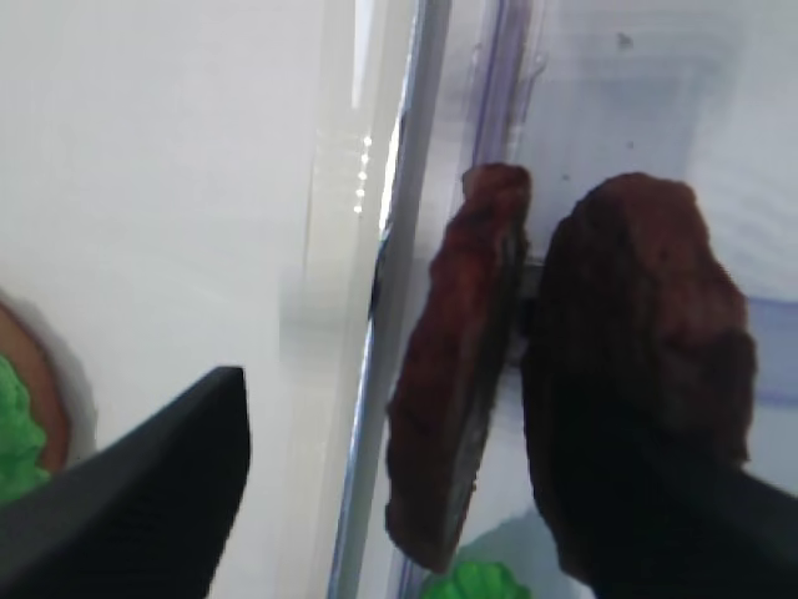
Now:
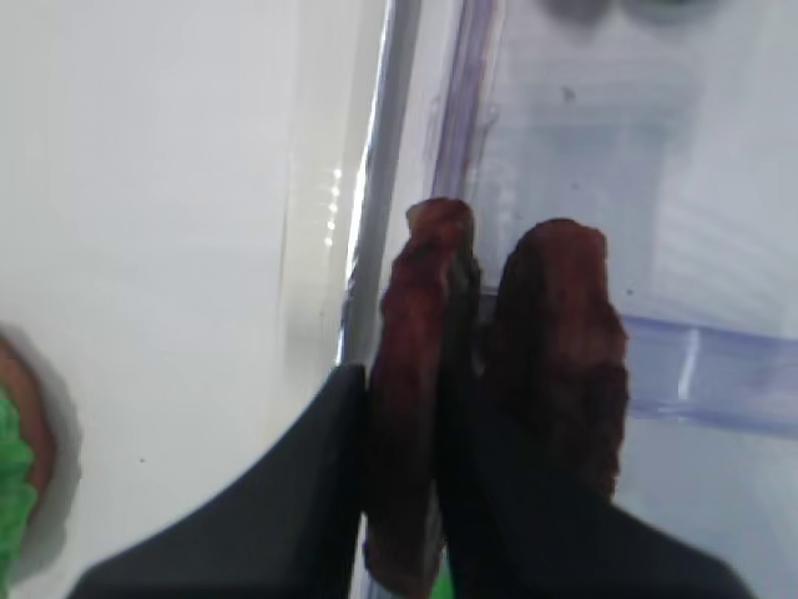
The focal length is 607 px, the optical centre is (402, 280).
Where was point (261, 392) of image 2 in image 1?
[286, 369]
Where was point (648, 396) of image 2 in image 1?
hidden
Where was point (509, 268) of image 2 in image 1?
[561, 235]
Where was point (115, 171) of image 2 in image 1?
[125, 130]
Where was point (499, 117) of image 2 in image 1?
[546, 68]
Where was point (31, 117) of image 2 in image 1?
[33, 71]
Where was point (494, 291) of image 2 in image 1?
[539, 262]
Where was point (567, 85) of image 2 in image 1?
[623, 31]
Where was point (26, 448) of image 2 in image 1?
[38, 429]
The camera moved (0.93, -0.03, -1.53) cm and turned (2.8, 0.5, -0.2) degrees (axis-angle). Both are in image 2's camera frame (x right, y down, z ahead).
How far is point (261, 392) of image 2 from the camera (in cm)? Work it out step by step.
Same point in image 1: (286, 369)
Lens distortion: small
Without the rotation = (286, 369) rotated by (-2.8, -0.5, 0.2) degrees = (279, 399)
Disparity in x = 279 − 261 = 18 px
Pixels from centre = 279 − 402 = -123 px
Depth = (focal length × move right − pixels from centre × move ahead) ÷ disparity = (607 × 0.93 − (-123) × (-1.53)) ÷ 18 = (564.51 − 188.19) ÷ 18 = 376.32 ÷ 18 = 20.9 cm
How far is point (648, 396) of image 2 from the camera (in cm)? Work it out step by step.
Same point in image 1: hidden, so can't triangulate
Depth by eye ≈ 21.3 cm
